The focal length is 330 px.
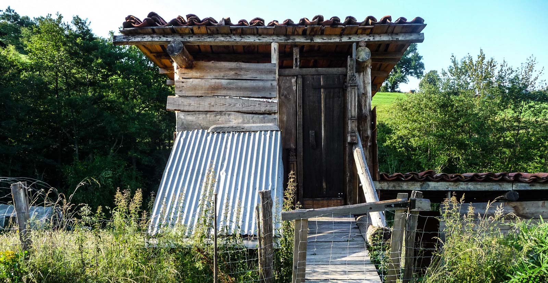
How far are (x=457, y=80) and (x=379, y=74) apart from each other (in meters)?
19.1

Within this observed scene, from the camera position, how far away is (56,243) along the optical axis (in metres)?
3.71

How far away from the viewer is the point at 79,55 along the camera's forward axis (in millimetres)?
21109

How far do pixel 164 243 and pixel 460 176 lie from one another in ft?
22.4

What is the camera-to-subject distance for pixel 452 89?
2272 centimetres

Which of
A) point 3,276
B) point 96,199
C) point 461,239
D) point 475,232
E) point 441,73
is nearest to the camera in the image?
point 3,276

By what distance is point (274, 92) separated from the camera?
225 inches

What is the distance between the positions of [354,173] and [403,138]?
731 inches

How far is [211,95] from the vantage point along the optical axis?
224 inches

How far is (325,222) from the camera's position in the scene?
512cm

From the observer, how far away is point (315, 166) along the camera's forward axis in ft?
19.6

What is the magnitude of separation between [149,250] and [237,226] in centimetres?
99

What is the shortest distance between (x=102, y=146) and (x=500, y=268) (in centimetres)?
2270

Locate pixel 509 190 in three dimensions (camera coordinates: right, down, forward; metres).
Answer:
(5.40, 1.12, 7.52)

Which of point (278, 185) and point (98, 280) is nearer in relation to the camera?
point (98, 280)

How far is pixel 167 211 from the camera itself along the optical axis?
4172mm

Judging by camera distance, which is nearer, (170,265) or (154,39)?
(170,265)

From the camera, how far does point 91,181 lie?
18.9 meters

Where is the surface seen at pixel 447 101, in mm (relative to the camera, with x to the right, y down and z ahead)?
(11328, -2617, 21406)

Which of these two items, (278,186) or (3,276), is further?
(278,186)

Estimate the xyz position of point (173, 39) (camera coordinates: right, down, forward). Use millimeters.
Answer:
(-1618, -1643, 5277)

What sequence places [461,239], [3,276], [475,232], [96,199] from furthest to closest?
[96,199], [475,232], [461,239], [3,276]

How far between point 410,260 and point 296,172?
277cm
